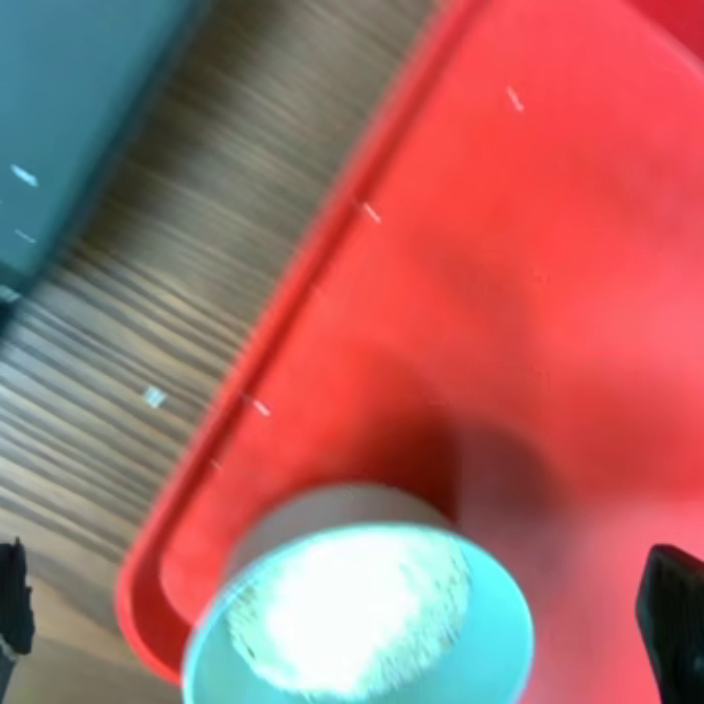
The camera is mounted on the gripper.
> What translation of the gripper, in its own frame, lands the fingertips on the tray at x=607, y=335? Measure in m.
right 0.101, down 0.025, forward 0.144
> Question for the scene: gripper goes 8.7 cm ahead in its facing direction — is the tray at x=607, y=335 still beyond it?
Yes
